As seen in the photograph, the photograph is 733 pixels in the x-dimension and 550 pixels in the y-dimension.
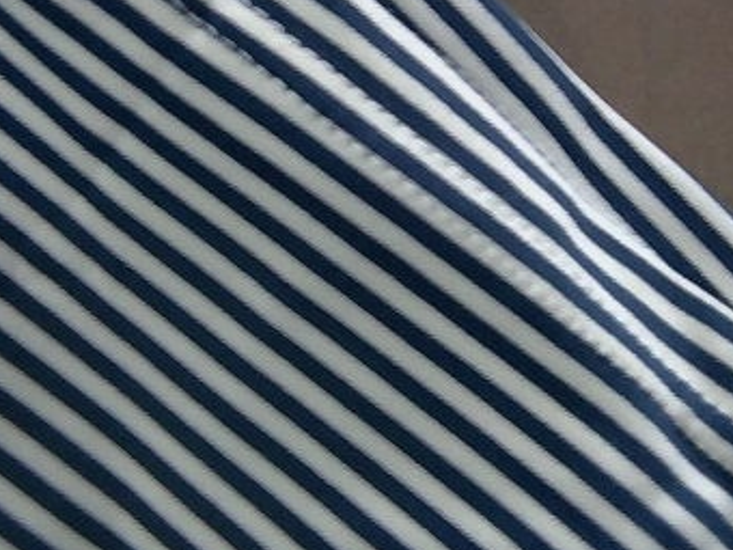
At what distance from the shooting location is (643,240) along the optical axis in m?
0.150

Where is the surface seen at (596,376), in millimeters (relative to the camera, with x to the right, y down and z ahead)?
(33, 15, 144)

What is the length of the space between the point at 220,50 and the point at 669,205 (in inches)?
2.77

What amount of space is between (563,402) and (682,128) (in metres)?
0.046

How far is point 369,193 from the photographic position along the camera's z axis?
0.463ft

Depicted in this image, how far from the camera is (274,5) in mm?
139

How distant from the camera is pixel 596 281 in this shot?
0.146 m

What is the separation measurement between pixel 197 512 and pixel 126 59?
0.214 feet

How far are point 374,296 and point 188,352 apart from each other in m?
0.028

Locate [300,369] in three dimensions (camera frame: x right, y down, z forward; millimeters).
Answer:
(-10, 14, 147)

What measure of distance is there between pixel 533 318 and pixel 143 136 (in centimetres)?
6.2

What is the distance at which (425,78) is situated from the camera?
0.142 m

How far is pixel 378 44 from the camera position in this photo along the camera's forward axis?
0.460 ft

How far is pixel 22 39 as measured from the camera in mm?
145

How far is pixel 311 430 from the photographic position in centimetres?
14.6

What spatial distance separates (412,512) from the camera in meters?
0.146

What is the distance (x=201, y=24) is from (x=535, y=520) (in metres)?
0.085

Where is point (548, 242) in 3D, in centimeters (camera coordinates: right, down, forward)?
(2.6, -0.5, 14.3)
